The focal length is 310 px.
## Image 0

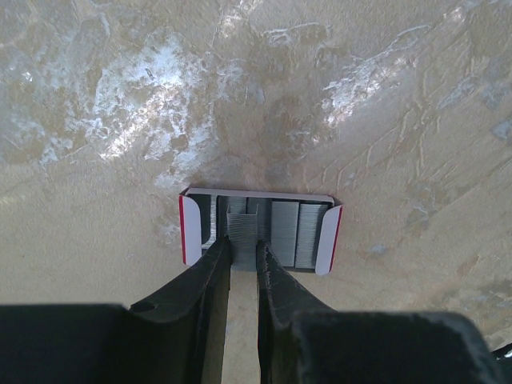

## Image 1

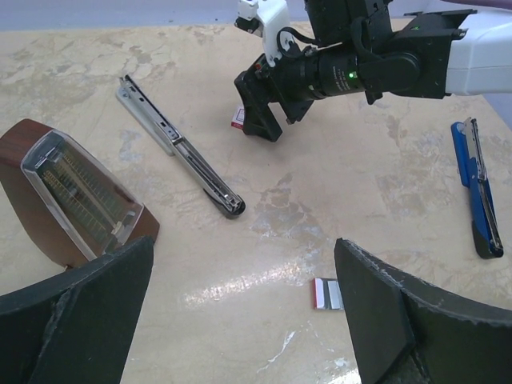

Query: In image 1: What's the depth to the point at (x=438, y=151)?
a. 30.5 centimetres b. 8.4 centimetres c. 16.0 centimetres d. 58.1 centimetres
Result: d. 58.1 centimetres
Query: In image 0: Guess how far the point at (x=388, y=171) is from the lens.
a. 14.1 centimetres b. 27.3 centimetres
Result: a. 14.1 centimetres
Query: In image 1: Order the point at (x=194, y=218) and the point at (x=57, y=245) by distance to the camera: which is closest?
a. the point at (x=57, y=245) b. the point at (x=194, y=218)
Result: a. the point at (x=57, y=245)
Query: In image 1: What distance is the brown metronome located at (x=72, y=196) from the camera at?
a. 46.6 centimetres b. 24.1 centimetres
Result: b. 24.1 centimetres
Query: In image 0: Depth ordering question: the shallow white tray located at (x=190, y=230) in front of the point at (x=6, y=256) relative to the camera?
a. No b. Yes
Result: b. Yes
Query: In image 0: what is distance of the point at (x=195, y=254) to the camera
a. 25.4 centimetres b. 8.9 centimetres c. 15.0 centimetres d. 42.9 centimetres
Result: c. 15.0 centimetres
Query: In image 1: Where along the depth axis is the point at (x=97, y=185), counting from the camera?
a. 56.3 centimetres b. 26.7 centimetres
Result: b. 26.7 centimetres
